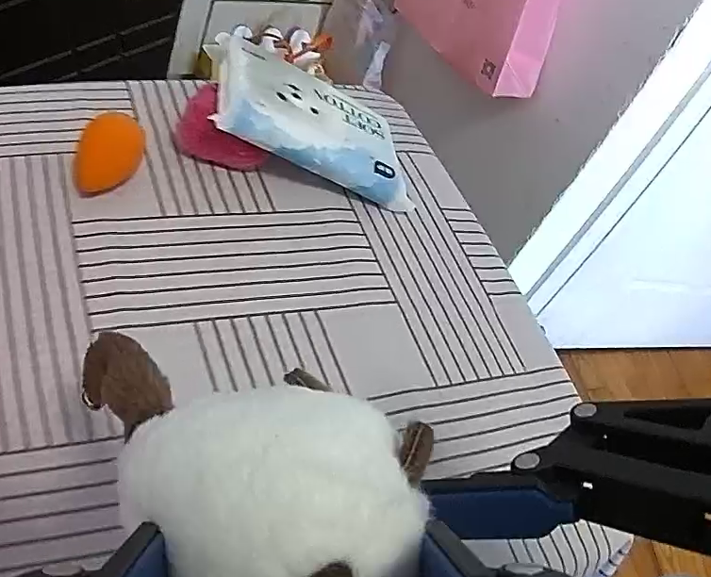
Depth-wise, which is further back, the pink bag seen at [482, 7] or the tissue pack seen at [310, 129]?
The pink bag.
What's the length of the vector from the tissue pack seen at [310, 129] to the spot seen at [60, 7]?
0.627 metres.
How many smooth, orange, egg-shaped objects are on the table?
There is one orange, egg-shaped object on the table.
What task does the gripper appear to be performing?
Grasping a plush toy
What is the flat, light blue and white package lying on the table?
A pack of tissues or wipes
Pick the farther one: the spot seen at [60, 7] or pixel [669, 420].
The spot seen at [60, 7].
